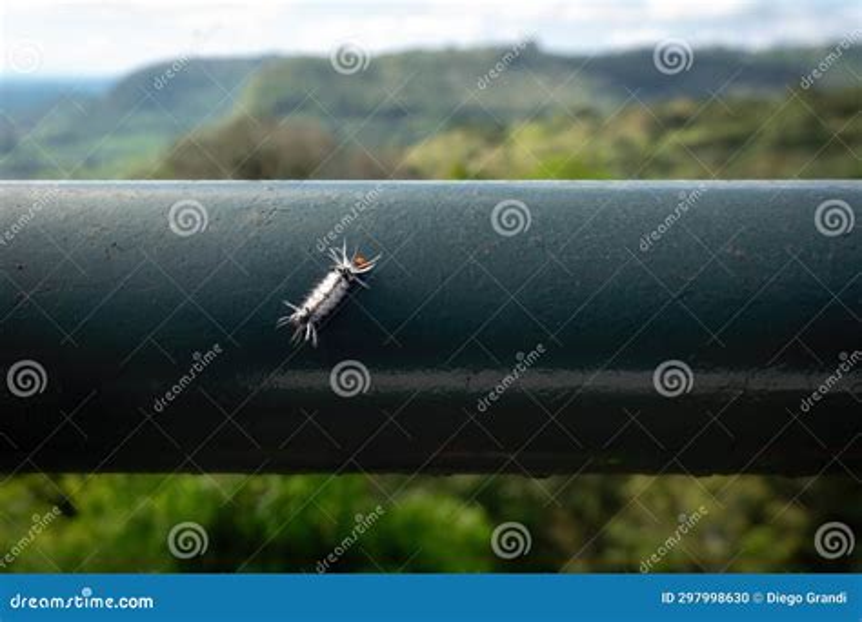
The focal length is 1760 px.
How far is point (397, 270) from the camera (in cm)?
33.8
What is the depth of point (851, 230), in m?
0.34
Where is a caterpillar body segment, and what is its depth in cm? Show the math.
Position in the image: (326, 293)
Edges: (293, 341), (360, 255)
Apparent span = sqrt((360 - 293)^2 + (341 - 255)^2) = 109 px
Actual span ≈ 2.1 cm
Depth = focal length * actual span / apparent span = 1760 * 2.1 / 109 = 33.9 cm
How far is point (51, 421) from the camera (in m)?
0.34
